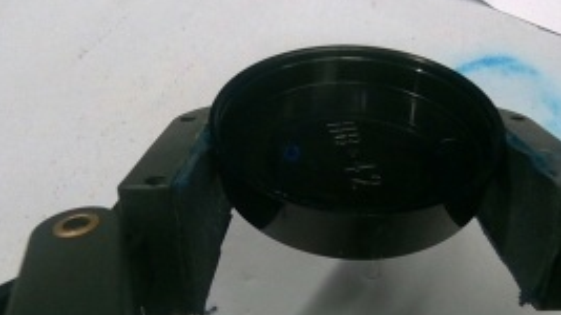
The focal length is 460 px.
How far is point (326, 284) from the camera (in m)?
0.13
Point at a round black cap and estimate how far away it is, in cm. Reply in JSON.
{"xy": [358, 156], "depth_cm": 9.3}
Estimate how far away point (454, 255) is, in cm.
13.0
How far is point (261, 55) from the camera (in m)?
0.17
